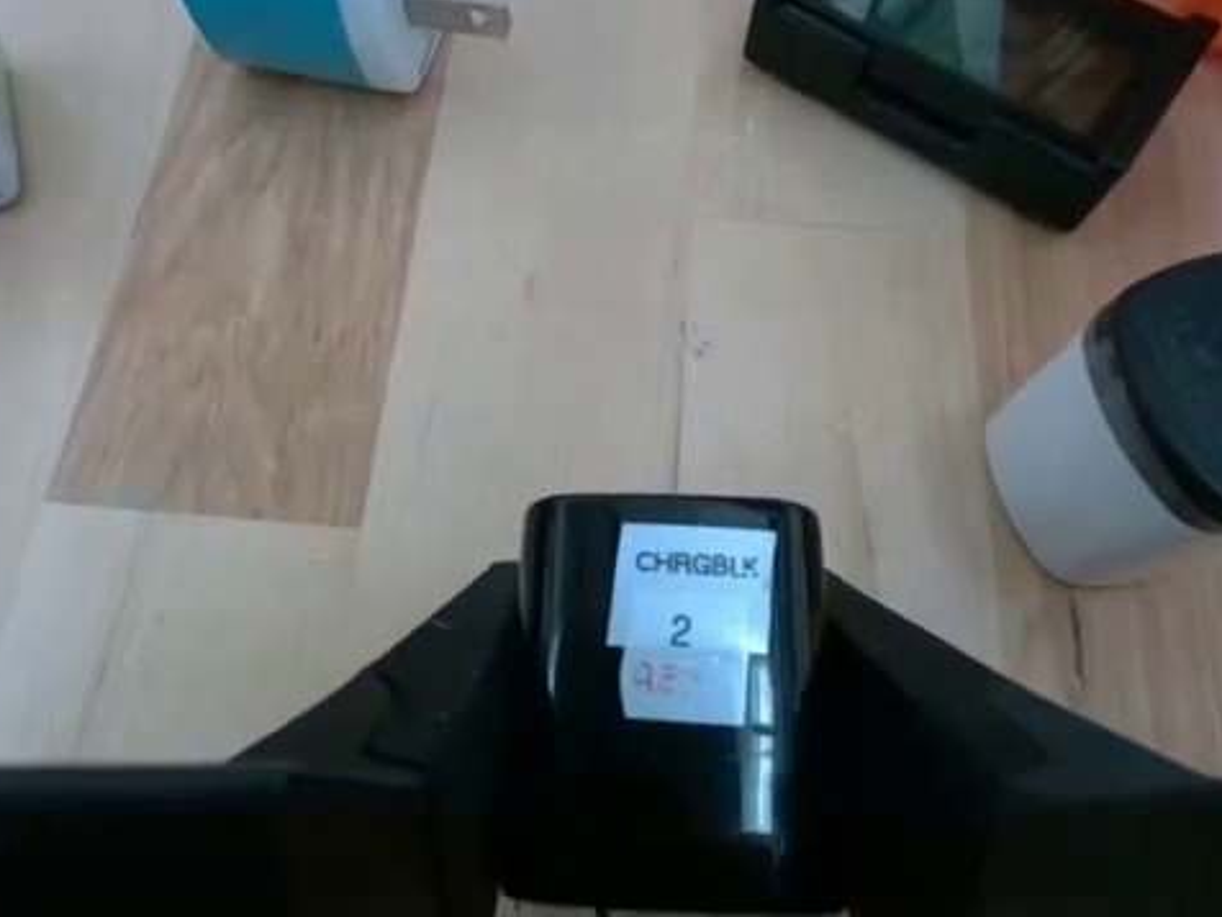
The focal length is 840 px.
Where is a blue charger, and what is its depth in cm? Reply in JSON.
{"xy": [332, 32], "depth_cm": 12.6}
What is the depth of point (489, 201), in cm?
13.4
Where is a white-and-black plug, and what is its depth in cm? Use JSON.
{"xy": [1205, 414], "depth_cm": 8.2}
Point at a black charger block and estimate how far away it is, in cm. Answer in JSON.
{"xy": [684, 666], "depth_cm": 7.7}
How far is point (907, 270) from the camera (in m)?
0.13
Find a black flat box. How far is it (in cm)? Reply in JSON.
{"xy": [976, 68], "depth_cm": 12.5}
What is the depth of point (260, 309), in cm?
12.8
